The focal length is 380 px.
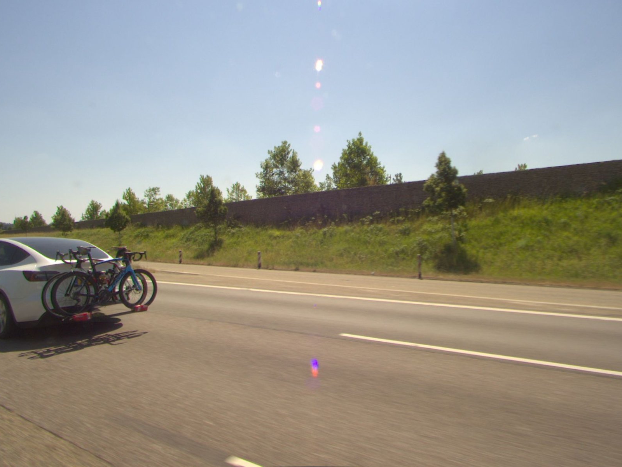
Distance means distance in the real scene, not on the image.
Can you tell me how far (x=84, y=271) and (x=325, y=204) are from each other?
26568mm

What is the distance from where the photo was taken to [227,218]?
133 feet

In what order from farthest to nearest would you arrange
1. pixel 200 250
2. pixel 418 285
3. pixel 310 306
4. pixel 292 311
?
pixel 200 250 → pixel 418 285 → pixel 310 306 → pixel 292 311

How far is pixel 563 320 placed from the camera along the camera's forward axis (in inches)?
292

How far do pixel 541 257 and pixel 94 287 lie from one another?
19.0m

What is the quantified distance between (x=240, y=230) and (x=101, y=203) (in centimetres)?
5070

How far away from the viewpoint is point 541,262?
702 inches

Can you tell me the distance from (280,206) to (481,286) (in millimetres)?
23067

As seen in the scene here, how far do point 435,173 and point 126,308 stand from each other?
19.6 metres

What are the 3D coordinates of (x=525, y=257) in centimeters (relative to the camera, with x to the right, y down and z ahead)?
(1059, 111, 1876)

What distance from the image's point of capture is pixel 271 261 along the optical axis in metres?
26.5

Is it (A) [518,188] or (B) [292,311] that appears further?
(A) [518,188]

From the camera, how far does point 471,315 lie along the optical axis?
26.1ft

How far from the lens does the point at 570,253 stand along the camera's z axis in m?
17.9

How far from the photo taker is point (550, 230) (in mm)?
19756

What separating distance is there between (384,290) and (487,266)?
9.41 meters

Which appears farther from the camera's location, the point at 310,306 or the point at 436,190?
the point at 436,190

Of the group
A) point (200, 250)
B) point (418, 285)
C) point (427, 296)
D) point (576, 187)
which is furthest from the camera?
point (200, 250)

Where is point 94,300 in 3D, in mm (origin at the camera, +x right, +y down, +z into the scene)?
(-3260, 973, 5748)

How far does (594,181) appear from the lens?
20.9m

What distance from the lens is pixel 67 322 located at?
5547 millimetres

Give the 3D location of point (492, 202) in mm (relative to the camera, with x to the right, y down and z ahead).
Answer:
(11094, -1796, 23307)
